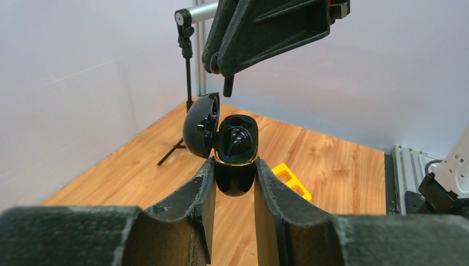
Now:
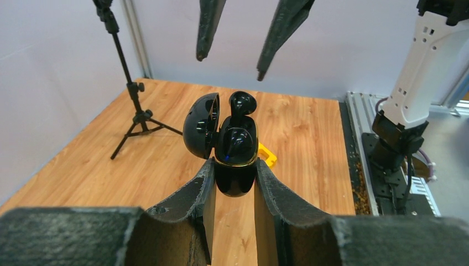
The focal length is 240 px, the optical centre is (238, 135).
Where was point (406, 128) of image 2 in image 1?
[459, 197]
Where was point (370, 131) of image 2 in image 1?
[415, 190]
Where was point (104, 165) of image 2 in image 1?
[150, 169]
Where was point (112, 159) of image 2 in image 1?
[158, 166]
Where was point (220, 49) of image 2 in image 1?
[273, 82]
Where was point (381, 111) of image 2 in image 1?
[432, 173]
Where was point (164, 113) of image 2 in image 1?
hidden
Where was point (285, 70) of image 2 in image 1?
[333, 112]
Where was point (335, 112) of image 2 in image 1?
[380, 163]
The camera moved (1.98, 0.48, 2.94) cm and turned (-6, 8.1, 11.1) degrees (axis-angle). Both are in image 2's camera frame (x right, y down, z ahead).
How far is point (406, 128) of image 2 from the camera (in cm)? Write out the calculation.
Same point in image 1: (459, 197)
Lens distortion: small
Corrected for the turn = (459, 197) rotated by (6, -8.1, -11.1) degrees = (406, 131)
Disparity in y = 131 − 128 = 3 px, too small to triangulate
Depth ≈ 44.3 cm
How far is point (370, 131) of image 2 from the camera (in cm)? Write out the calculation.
Same point in image 1: (415, 190)
Lens distortion: small
Corrected for the turn = (415, 190) rotated by (6, -8.1, -11.1) degrees = (370, 132)
Disparity in y = 132 − 131 = 1 px, too small to triangulate
Depth ≈ 65.2 cm
